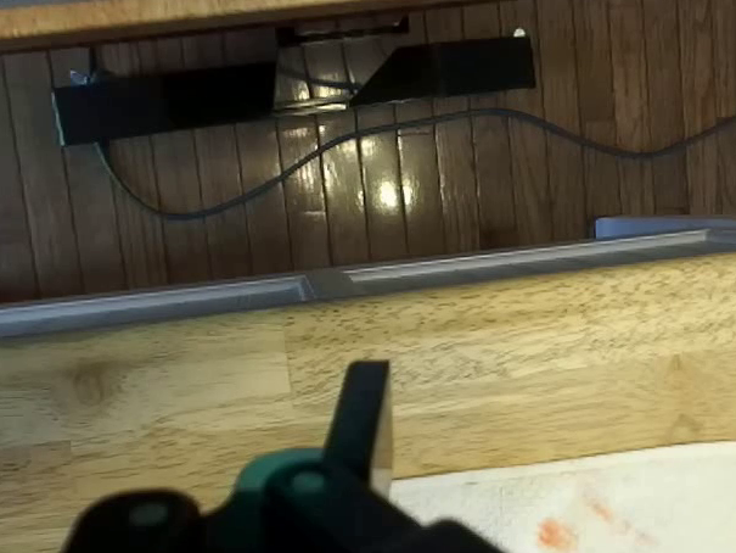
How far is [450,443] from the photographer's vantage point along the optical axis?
1.431 ft

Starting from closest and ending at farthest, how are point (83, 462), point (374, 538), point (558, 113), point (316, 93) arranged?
point (374, 538) → point (83, 462) → point (316, 93) → point (558, 113)

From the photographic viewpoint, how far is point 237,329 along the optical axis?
0.421m

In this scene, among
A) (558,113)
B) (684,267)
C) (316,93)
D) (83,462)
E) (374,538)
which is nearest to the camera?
(374,538)

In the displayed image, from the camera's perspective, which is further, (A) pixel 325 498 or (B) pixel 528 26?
(B) pixel 528 26

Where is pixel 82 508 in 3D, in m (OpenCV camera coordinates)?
(-0.127, 0.104, 0.417)

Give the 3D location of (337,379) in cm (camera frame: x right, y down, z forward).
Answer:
(-1.4, 4.9, 42.6)

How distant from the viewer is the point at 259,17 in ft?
1.546

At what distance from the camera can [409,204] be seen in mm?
1371

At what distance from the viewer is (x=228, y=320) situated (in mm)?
423

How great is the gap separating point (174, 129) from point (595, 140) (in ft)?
2.110

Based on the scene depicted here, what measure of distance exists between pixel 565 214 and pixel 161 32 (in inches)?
39.92

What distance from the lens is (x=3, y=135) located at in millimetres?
1292

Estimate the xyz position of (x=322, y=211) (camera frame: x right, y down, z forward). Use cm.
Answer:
(-6.5, -9.8, 135.8)

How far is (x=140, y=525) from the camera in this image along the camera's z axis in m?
0.107

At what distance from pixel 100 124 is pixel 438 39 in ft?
1.626

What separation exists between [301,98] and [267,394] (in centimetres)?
91.5

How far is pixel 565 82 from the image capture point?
1384 mm

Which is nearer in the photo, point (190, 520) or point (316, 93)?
point (190, 520)

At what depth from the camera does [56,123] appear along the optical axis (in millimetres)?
1299

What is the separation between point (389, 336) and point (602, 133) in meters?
1.071

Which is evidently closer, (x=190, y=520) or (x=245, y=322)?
(x=190, y=520)

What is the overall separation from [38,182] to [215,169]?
0.784 feet
